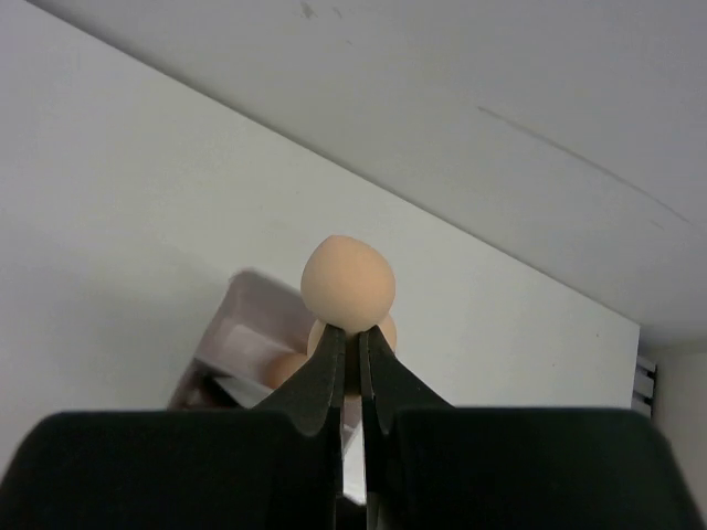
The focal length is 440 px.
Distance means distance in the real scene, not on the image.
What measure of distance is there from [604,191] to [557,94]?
3.72 inches

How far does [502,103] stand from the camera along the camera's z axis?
11.25 inches

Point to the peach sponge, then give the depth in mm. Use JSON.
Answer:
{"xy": [348, 282], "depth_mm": 129}

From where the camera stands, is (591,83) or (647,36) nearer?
(647,36)

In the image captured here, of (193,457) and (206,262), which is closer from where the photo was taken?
(193,457)

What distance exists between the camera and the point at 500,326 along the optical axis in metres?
0.408

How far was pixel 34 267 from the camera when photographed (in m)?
0.307

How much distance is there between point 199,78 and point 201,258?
0.161 m

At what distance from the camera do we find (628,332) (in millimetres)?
453

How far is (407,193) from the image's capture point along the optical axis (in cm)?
41.1

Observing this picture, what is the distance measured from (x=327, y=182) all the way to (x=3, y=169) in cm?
24.7

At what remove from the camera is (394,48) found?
0.917ft

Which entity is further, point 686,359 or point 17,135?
point 686,359

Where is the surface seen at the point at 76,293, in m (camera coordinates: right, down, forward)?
(-0.205, 0.016, 0.310)

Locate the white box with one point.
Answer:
(238, 315)

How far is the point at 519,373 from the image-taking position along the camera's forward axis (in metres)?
0.399

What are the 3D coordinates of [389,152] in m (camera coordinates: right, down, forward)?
(0.024, -0.100, 0.369)

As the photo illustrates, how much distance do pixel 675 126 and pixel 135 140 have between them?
387mm

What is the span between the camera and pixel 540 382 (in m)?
0.403
